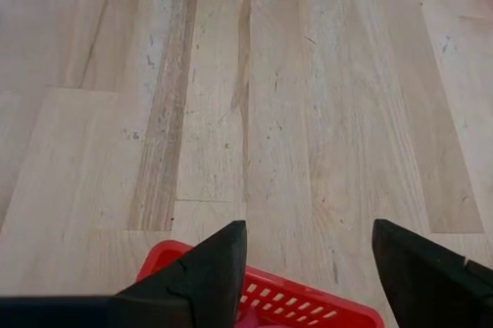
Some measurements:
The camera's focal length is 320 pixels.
**Question:** How far away from the fingertips is the red basket near 257,293? [millimeters] Return JSON.
**Answer:** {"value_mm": 68}

